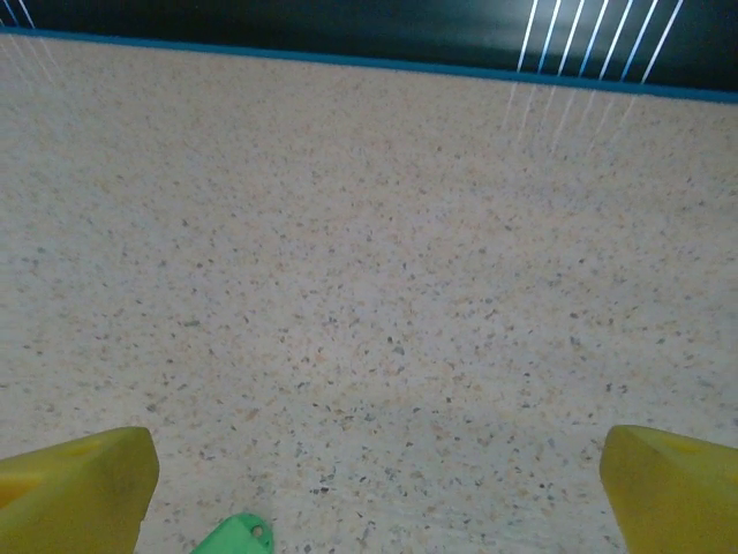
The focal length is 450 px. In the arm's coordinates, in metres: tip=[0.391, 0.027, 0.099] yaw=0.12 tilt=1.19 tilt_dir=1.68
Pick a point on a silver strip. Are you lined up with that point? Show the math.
Silver strip: at (649, 62)
Going straight down, the gripper lands at: (370, 546)
Gap right in the picture: about 0.243 m
Gap up in the picture: about 0.366 m
Picture right, in the arm's axes = (cos(yaw), sin(yaw)) = (cos(0.12), sin(0.12)) = (0.993, 0.120)
Picture up, in the arm's axes = (-sin(yaw), cos(yaw)) = (-0.120, 0.993)
Move = gap right * picture right + gap up * picture up = 0.243 * (0.993, 0.120) + 0.366 * (-0.120, 0.993) = (0.197, 0.393) m
Goal = tip + move = (0.391, 0.027) + (0.197, 0.393) = (0.588, 0.420) m
Distance to move = sqrt(0.197^2 + 0.393^2) = 0.440 m
Lined up (within 0.02 m)? 0.440 >= 0.02, so no
